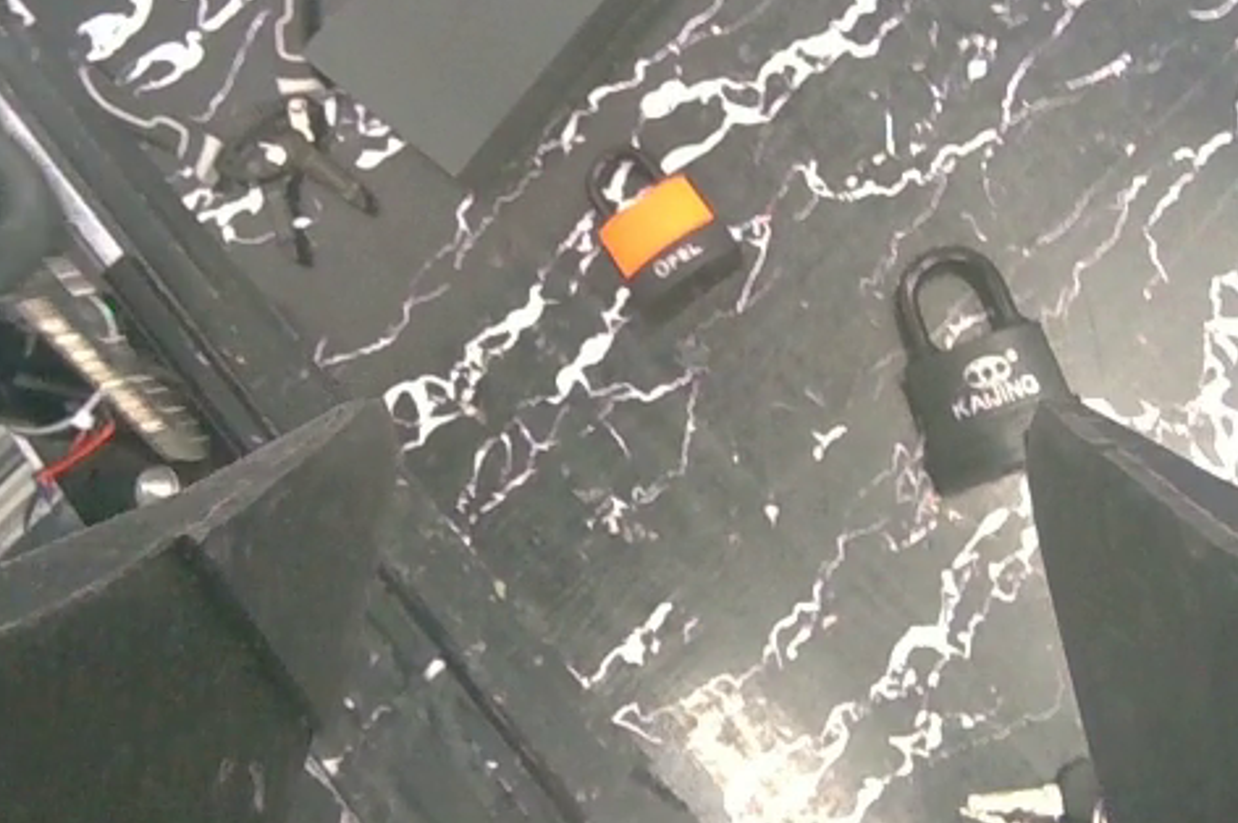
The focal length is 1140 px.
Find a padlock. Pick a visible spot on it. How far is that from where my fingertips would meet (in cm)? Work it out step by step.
Where the fingertips would meet: pixel (711, 425), depth: about 14.9 cm
Padlock: pixel (974, 386), depth: about 41.0 cm
Forward = object depth - fingertip depth = 41.0 - 14.9 = 26.1 cm
Right of the fingertips: about 9.1 cm
Down from the fingertips: about 2.0 cm
Distance = sqrt(forward^2 + right^2 + down^2) = sqrt(26.1^2 + 9.1^2 + 2.0^2) = 27.7 cm
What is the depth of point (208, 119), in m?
0.52
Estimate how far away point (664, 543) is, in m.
0.44
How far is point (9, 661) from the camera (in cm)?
7.0
